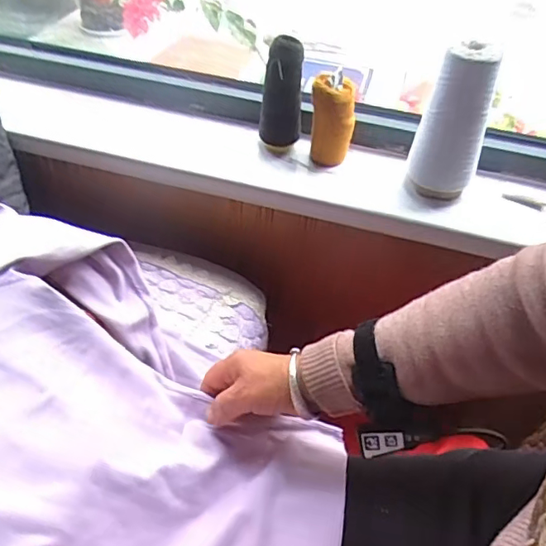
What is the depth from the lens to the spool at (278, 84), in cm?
70.9
